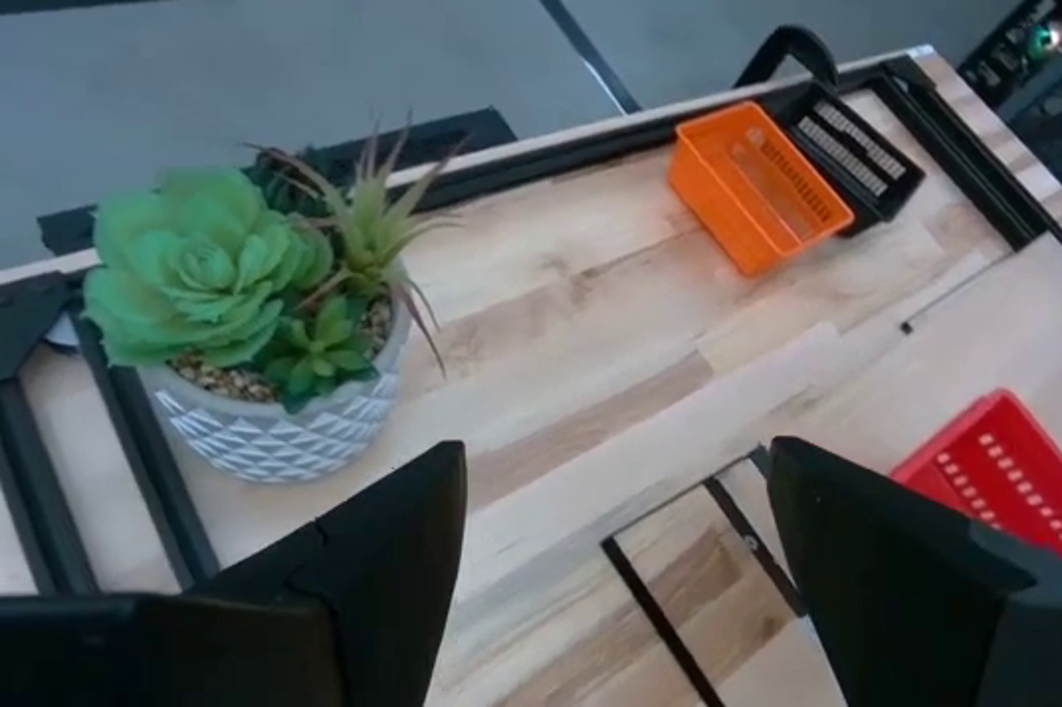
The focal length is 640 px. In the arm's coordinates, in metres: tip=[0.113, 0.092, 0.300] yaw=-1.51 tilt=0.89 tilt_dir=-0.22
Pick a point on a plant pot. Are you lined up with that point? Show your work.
Plant pot: pixel (268, 446)
Where the gripper would land if lowered straight down: (405, 634)
Offset right in the image ≈ -0.085 m
Offset up in the image ≈ 0.078 m
Image right, in the arm's axes = (cos(yaw), sin(yaw)) = (cos(-1.51), sin(-1.51)) = (0.061, -0.998)
Image up, in the arm's axes = (-sin(yaw), cos(yaw)) = (0.998, 0.061)
Move = offset right × image right + offset up × image up = -0.085 × (0.061, -0.998) + 0.078 × (0.998, 0.061) = (0.073, 0.090) m
New position = tip + move = (0.113, 0.092) + (0.073, 0.090) = (0.186, 0.182) m
Distance to move = √(0.073² + 0.090²) = 0.116 m
Lined up (within 0.02 m)? 0.116 ≥ 0.02, so no
